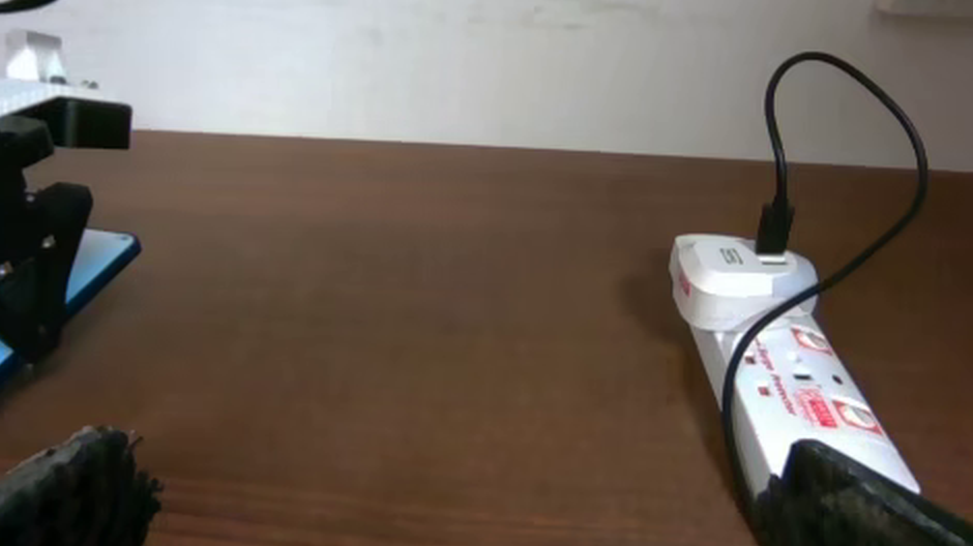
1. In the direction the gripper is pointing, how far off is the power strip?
About 178 millimetres along the axis.
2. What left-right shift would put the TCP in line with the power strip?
Maybe 158 millimetres to the right.
